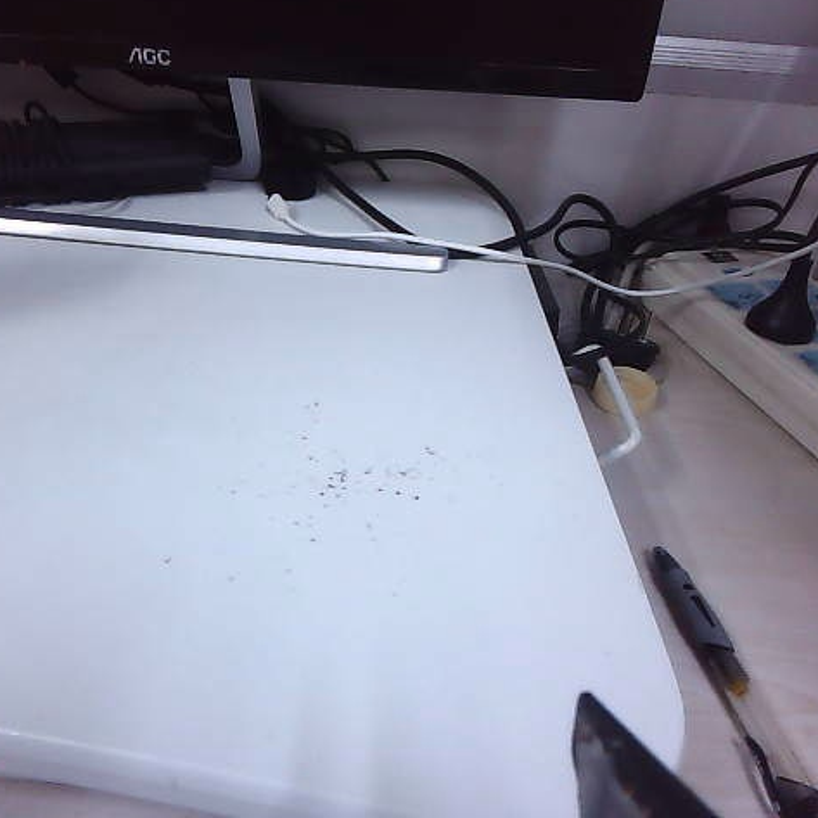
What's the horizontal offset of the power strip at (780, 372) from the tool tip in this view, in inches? My estimate is 9.1 in to the right.
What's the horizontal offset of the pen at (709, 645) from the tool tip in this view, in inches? My estimate is 5.4 in to the right.
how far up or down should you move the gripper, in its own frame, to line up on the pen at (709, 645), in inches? The gripper should go 5.7 in down.
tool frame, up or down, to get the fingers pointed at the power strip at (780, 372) It's down in the gripper's frame.
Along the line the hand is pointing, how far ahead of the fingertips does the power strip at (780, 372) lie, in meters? Estimated 0.306 m.
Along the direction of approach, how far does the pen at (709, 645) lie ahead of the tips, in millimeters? 139 mm forward.
